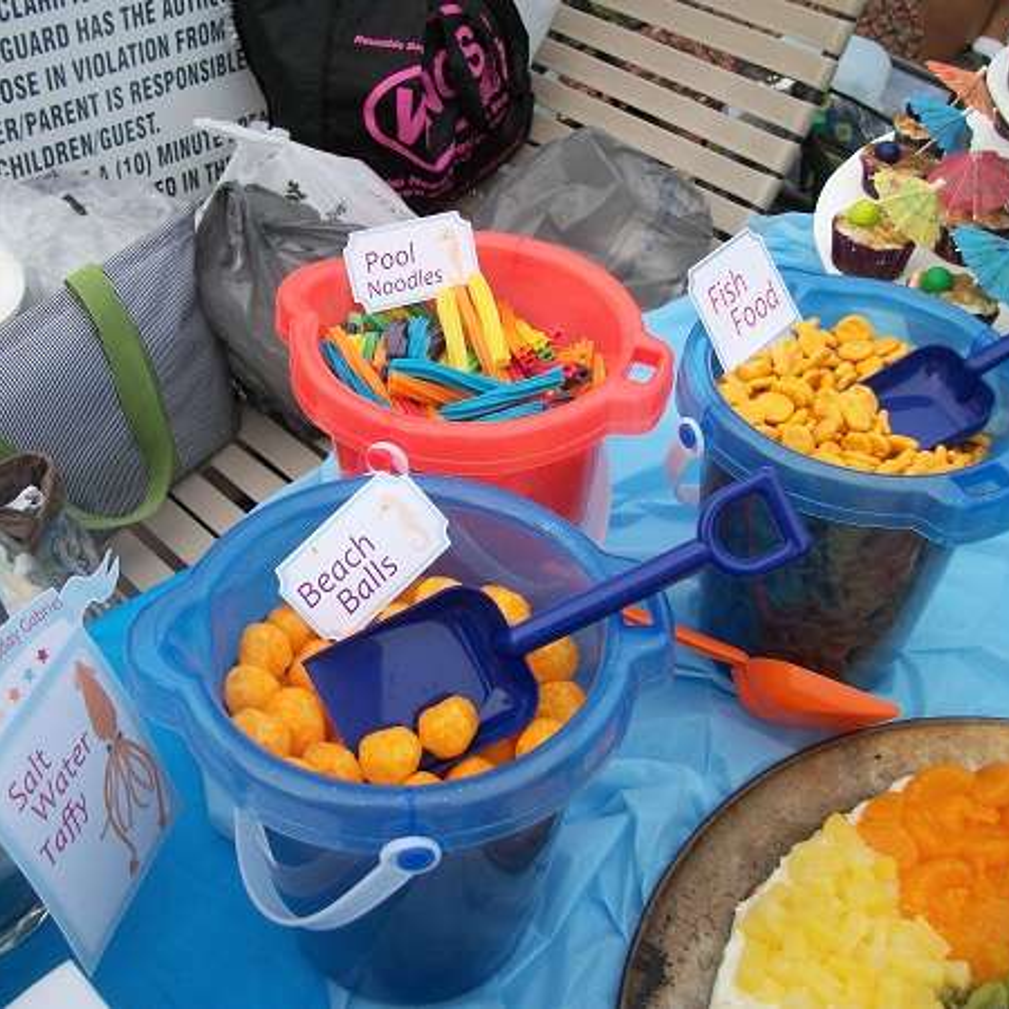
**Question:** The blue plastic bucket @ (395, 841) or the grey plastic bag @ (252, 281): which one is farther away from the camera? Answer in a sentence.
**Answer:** The farther one is the grey plastic bag.

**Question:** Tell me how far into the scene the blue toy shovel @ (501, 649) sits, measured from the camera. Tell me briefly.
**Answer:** Approximately 30.5 inches.

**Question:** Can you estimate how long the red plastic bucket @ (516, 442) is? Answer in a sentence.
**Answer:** That's around 7.6 inches.

